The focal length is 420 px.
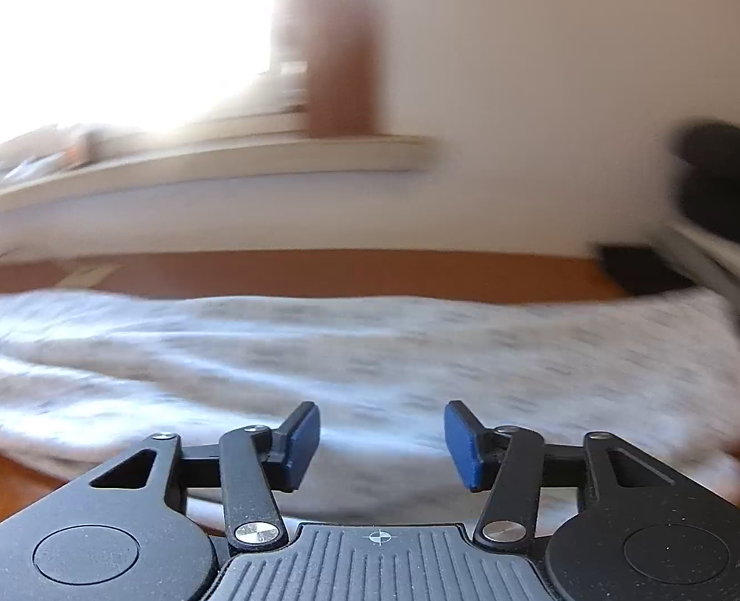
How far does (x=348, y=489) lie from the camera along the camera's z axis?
0.15 m

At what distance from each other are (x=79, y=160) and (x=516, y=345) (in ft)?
1.75

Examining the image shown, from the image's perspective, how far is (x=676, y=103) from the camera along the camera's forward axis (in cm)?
30.8

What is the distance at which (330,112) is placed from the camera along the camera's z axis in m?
0.36

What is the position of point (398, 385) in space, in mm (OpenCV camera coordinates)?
(15, 44, 219)

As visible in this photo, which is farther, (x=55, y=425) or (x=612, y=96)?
(x=612, y=96)

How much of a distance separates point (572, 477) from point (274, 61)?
1.657 feet

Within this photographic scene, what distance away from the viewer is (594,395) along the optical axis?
0.660ft

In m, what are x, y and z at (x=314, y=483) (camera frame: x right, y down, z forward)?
(-0.022, 0.070, 0.151)

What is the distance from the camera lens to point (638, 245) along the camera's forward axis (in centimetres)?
38.0

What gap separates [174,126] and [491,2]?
0.40 meters

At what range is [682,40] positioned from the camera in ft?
0.91

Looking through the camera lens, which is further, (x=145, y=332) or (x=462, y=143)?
(x=462, y=143)

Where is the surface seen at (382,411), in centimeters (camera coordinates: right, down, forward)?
(0.6, 5.1, 19.0)

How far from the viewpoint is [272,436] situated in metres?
0.10

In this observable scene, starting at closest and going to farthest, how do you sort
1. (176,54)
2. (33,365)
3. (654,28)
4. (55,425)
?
1. (55,425)
2. (33,365)
3. (654,28)
4. (176,54)

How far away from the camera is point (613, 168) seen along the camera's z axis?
1.152 feet

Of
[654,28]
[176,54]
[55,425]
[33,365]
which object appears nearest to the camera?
[55,425]

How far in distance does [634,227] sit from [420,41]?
0.28 m

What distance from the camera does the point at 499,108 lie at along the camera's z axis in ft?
1.13

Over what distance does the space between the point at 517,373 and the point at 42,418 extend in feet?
0.89

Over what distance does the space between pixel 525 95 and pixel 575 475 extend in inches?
13.89
